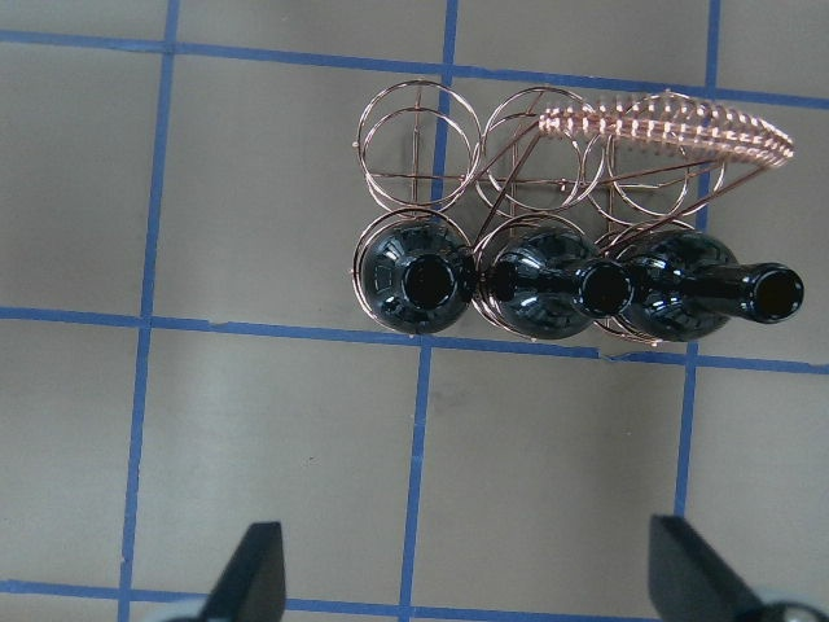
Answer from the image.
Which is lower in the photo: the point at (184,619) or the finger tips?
the point at (184,619)
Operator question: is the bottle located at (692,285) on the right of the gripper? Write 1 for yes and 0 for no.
1
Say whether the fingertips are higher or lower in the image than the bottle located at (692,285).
lower
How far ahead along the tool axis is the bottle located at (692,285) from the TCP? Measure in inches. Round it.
about 7 in
